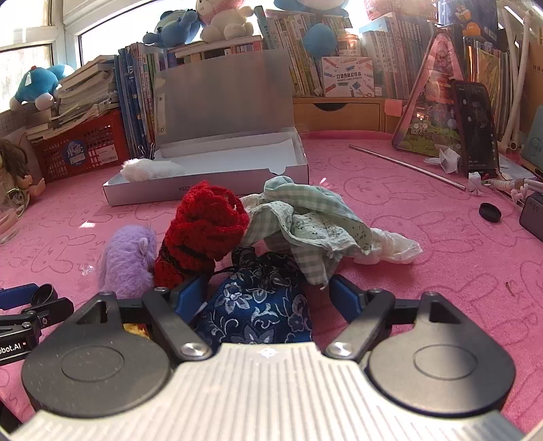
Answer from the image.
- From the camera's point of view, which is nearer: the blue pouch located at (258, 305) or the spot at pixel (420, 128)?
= blue pouch located at (258, 305)
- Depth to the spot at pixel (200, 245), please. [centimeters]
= 12.9
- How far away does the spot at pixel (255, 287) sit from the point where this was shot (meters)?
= 0.122
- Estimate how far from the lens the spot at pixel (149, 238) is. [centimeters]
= 17.0
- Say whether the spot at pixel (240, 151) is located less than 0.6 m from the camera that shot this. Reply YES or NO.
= YES
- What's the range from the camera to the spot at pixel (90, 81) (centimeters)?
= 44.0
